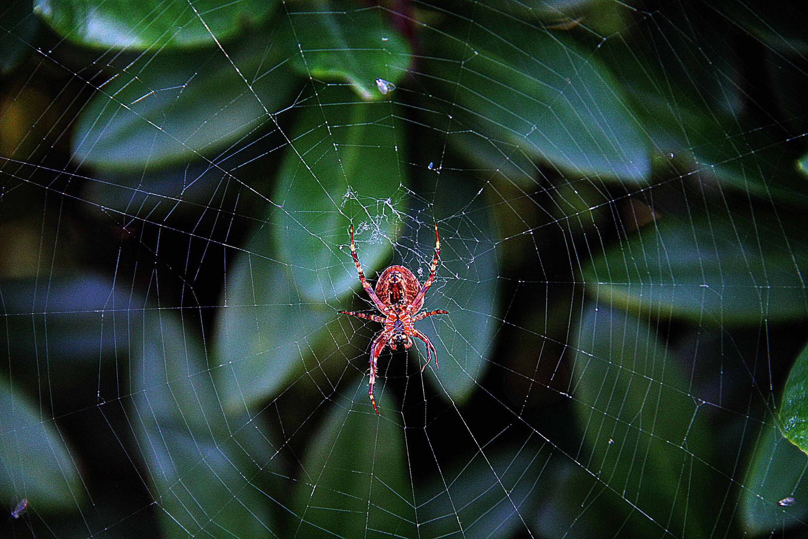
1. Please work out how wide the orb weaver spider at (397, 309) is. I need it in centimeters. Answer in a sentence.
The real-world width of the orb weaver spider at (397, 309) is close to 1.8 centimeters.
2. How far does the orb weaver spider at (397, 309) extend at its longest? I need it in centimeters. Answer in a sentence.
Measured along its longest side, the orb weaver spider at (397, 309) is about 3.4 centimeters.
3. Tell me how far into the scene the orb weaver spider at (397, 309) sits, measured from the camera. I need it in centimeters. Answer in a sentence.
The orb weaver spider at (397, 309) is at a depth of 9.8 centimeters.
